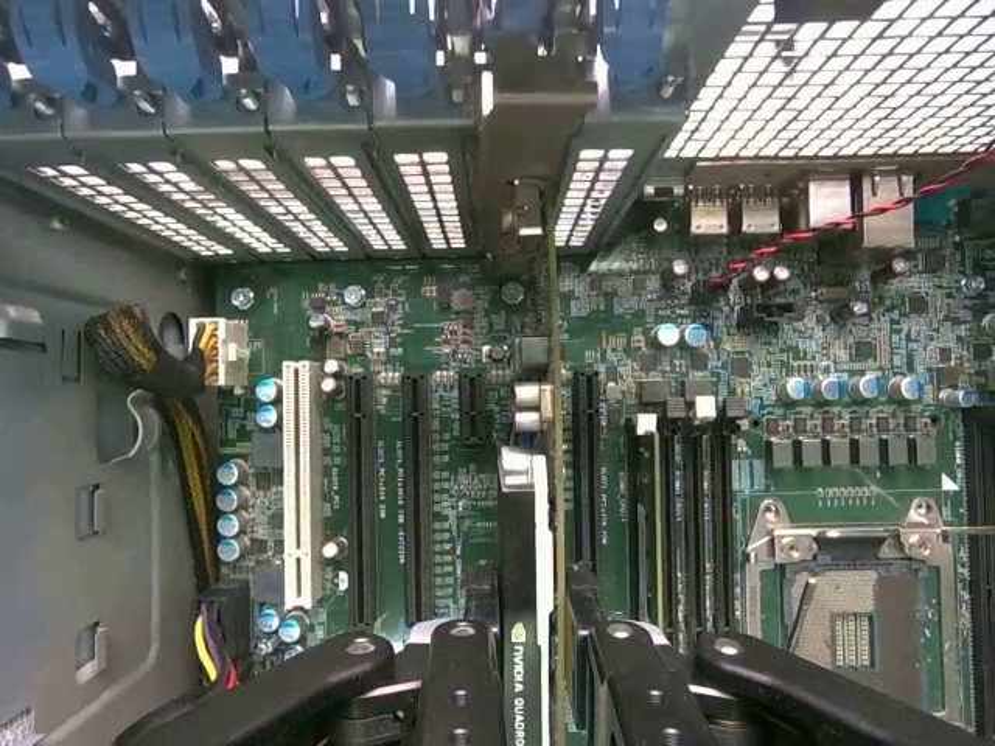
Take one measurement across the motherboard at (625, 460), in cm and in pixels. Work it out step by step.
True span ≈ 27.8 cm
Endpoints: (223, 460), (969, 460)
Apparent span = 969 − 223 = 746 px
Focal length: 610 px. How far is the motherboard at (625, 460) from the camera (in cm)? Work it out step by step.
Distance from the camera = focal length × true span / apparent span = 610 × 27.8 / 746 = 22.7 cm
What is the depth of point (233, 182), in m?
0.15
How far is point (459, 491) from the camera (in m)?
0.23
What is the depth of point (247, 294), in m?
0.23
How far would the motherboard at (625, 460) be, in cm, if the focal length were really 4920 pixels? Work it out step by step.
Distance from the camera = focal length × true span / apparent span = 4920 × 27.8 / 746 = 183.3 cm
